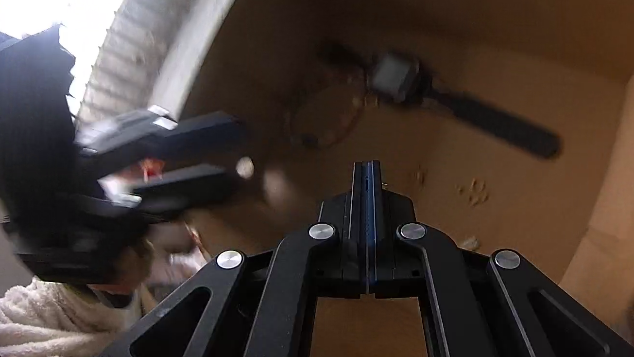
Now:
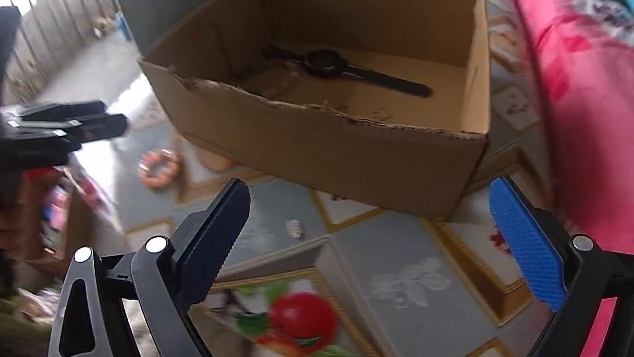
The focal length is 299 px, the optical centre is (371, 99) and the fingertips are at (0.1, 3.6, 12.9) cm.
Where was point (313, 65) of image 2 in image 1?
[382, 90]
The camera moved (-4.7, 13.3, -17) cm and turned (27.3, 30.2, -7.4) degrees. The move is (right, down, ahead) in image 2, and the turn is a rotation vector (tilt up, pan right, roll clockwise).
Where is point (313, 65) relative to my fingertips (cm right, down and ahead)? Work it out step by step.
Match in image 1: (382, 90)
Lens distortion: small
Corrected for the turn = (382, 90) rotated by (-27.3, -30.2, 7.4) degrees = (189, 245)
Shift in y = 245 - 65 = 180 px
Pixels from centre = 245 - 99 = 146 px
Depth = (focal length × move down - pixels from centre × move ahead) / shift = (299 × 13.3 - 146 × (-17)) / 180 = (3976.7 - (-2482)) / 180 = 6458.7 / 180 = 35.9 cm
Right of the camera = (x - centre x) × depth / focal length = (313 - 371) × 35.9 / 299 = -7.0 cm
Down from the camera = (y - centre y) × depth / focal length = (65 - 99) × 35.9 / 299 = -4.1 cm
Offset = (right, down, depth) - fingertips = (-7.0, -4.1, 35.9) - (0.1, 3.6, 12.9) = (-7.1, -7.7, 23.0) cm
Between the fingers? no
